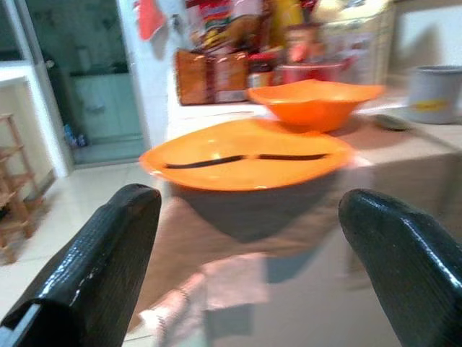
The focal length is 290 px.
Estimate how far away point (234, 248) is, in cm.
32.8
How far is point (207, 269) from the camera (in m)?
0.323
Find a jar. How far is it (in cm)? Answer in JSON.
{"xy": [262, 63], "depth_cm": 64.1}
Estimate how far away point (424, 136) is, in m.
0.399
